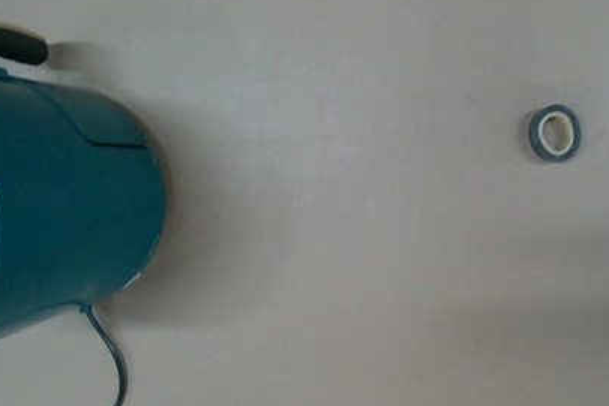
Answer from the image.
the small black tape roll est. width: 5 centimeters.
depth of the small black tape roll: 58 centimeters.
